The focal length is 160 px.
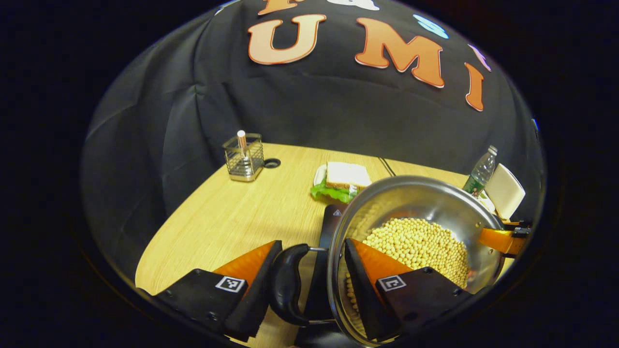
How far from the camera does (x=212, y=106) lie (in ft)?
1.874

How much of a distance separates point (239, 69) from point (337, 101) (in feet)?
1.421

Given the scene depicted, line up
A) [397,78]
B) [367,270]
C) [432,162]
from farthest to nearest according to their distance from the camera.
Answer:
[432,162], [397,78], [367,270]

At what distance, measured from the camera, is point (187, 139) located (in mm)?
608

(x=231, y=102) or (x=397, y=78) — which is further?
(x=231, y=102)

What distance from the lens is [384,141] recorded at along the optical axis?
0.542 meters

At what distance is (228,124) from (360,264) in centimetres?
76.7

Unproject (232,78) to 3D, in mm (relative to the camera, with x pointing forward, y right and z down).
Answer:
(470, -318, -462)

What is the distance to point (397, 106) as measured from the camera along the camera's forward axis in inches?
17.12

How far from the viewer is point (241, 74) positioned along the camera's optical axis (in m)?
0.457

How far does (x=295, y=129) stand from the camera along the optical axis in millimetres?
596

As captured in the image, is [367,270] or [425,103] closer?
[367,270]

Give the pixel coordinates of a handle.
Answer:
(286,285)

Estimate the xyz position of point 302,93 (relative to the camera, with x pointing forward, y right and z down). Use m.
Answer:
(0.489, -0.023, -0.335)

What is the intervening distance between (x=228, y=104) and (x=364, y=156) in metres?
0.641

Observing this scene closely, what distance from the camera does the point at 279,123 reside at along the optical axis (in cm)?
59.0

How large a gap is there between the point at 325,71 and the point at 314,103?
0.143m

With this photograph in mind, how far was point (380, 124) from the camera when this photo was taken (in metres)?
0.502
